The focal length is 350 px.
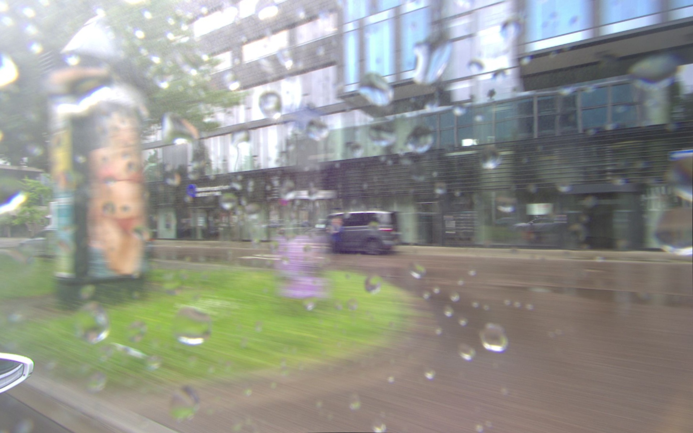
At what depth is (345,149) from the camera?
2205cm

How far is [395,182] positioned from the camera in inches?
816

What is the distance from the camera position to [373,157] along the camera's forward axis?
2091cm

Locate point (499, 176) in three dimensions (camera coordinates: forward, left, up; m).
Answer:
(17.11, -7.37, 2.14)

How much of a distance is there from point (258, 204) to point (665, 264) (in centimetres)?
2243

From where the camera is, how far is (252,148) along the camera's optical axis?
26.2m

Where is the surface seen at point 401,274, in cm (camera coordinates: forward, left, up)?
(1044, -161, -146)

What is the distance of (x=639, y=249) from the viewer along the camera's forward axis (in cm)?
1481

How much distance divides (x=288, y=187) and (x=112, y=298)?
1885 cm

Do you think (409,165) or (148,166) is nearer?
(148,166)

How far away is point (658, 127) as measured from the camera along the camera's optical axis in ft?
47.3

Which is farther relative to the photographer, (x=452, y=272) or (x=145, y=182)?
(x=452, y=272)

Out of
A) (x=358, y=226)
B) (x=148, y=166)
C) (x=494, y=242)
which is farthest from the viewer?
(x=494, y=242)

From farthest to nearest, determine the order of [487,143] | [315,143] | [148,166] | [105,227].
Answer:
[487,143], [148,166], [105,227], [315,143]

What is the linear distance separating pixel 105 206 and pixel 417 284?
271 inches

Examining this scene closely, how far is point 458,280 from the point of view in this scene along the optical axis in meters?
9.21

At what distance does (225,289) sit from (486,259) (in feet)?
32.6

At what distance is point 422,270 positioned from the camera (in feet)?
37.1

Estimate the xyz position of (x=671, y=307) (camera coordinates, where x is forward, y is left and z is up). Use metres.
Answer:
(6.35, -5.81, -1.45)

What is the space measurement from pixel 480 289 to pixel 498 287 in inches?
23.4

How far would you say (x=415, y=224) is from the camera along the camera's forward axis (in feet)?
65.2

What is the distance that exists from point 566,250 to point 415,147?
8859mm
